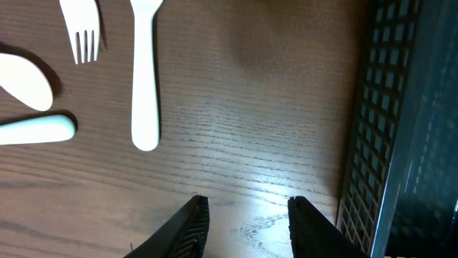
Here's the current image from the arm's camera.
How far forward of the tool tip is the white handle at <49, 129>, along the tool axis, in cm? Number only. 10.5
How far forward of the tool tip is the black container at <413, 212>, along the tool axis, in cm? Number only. 8.6
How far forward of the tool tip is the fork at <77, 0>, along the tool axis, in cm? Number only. 12.2
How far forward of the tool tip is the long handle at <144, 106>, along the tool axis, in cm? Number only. 10.8
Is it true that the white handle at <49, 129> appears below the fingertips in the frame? no
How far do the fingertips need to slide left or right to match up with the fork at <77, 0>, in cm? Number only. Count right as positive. -11.9
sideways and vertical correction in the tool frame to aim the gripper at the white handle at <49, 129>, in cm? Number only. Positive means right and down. -15.9, 2.1
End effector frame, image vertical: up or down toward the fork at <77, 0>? up
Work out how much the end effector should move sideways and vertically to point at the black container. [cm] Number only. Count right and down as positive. 14.7, 9.3
